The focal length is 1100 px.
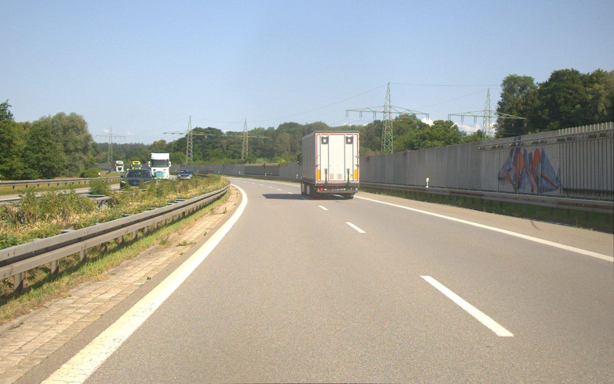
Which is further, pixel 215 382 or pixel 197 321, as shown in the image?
pixel 197 321

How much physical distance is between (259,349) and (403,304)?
3.59m

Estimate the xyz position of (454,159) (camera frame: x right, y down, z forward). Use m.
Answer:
(9.19, -1.77, 67.39)

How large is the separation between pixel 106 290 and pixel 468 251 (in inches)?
345

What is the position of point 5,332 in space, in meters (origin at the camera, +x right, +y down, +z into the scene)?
(-2.82, 1.35, 10.31)

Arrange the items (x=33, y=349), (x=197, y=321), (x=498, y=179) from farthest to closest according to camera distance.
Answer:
1. (x=498, y=179)
2. (x=197, y=321)
3. (x=33, y=349)

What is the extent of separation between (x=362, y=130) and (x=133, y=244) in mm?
42635

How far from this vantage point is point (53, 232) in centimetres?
1319

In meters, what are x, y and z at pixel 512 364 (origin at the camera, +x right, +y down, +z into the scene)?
(1.63, 1.38, 8.63)

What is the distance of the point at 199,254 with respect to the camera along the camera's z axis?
1985 cm

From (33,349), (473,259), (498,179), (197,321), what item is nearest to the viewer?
(33,349)

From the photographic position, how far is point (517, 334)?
1030 centimetres

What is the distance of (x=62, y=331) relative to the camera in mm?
10659

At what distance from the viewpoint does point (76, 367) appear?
337 inches

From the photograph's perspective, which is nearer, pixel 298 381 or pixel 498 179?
pixel 298 381

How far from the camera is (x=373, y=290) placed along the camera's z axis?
14.1 meters

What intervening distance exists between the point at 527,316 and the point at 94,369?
5.03 m

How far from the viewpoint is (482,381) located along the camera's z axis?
7978 mm

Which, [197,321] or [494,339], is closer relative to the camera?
[494,339]

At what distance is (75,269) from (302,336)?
6.01 metres

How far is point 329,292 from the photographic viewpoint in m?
13.9

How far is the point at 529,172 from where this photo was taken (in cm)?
4851

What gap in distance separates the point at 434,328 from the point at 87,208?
380 inches
